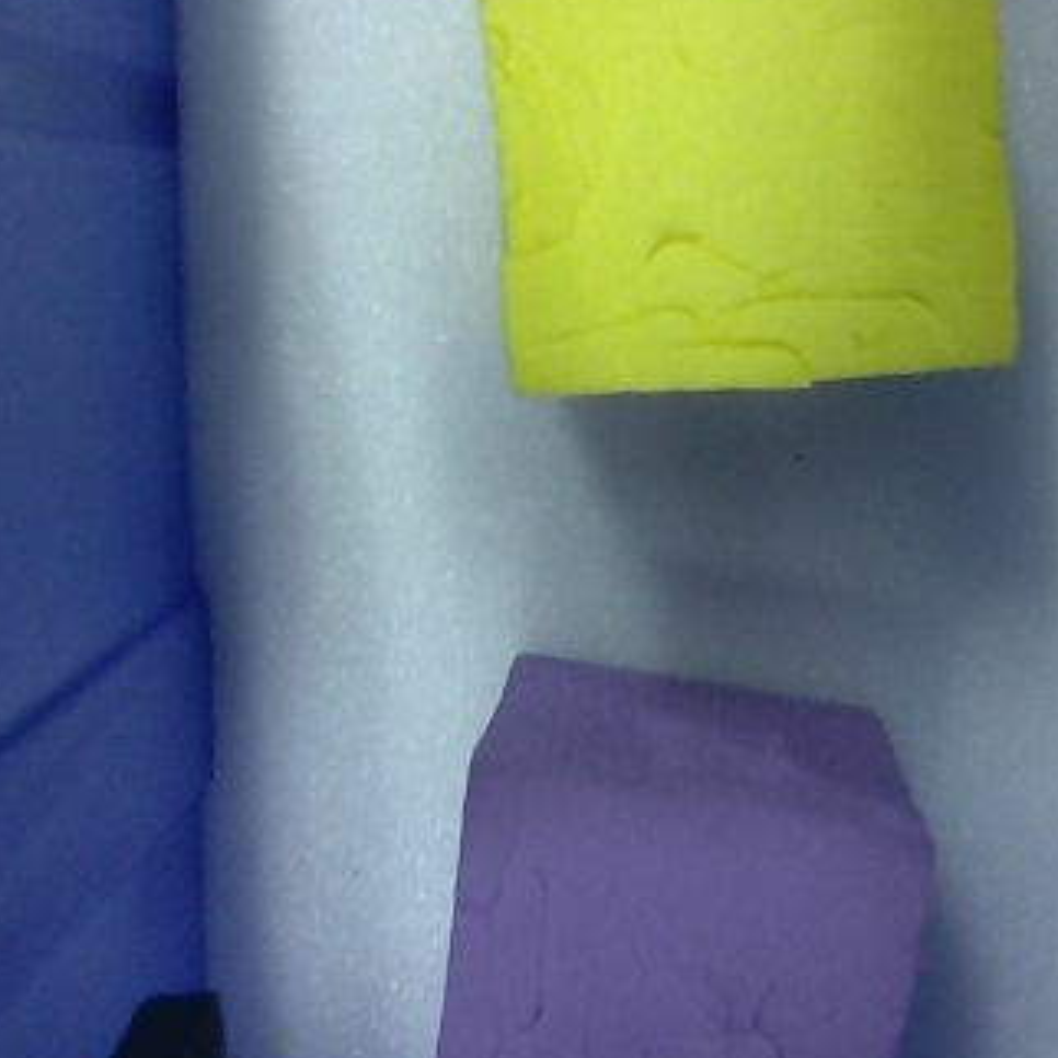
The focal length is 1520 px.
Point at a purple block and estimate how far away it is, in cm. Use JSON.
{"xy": [681, 987], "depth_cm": 19.1}
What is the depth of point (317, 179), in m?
0.239
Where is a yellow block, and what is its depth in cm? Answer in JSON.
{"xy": [757, 119], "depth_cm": 17.6}
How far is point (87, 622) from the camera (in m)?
0.211
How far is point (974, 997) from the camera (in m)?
0.252
